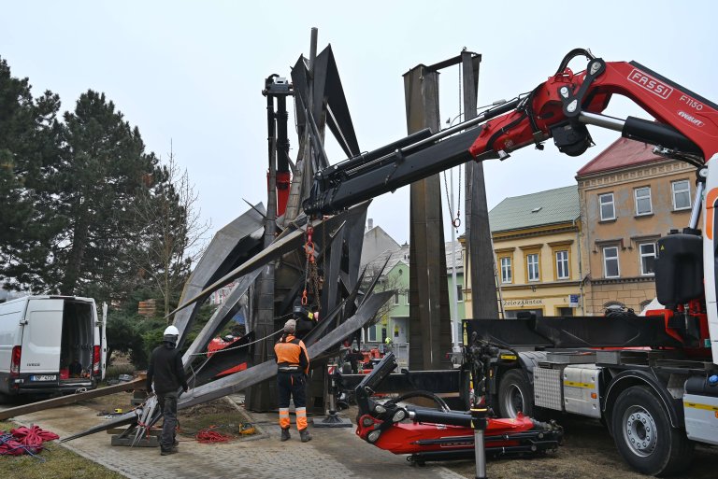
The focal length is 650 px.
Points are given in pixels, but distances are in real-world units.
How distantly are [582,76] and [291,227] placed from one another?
580 cm

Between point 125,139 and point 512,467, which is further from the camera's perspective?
point 125,139

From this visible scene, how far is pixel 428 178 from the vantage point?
13078 millimetres

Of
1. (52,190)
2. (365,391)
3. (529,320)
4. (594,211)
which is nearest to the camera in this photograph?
(365,391)

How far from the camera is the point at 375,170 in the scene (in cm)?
989

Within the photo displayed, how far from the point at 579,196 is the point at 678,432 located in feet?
117

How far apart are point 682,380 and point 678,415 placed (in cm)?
38

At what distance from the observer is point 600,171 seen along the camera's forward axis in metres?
38.4

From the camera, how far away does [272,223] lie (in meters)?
12.6

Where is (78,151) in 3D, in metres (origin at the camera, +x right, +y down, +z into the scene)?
(-13.44, -4.22, 31.09)

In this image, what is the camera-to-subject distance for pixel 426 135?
31.1 feet

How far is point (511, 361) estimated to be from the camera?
10.1m

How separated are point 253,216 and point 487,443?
6837 millimetres

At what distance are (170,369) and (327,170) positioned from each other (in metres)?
3.89

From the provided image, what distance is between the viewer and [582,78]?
788 cm

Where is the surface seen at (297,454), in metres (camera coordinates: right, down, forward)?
(-0.82, 2.87, 8.66)

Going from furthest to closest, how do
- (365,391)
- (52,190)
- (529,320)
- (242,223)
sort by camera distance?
1. (52,190)
2. (242,223)
3. (529,320)
4. (365,391)

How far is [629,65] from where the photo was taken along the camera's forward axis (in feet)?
24.9

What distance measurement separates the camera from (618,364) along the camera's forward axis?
7801 mm

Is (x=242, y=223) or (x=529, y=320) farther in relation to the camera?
(x=242, y=223)

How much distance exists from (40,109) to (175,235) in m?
12.7

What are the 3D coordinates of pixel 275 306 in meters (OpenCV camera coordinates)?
(-1.73, 1.39, 13.38)
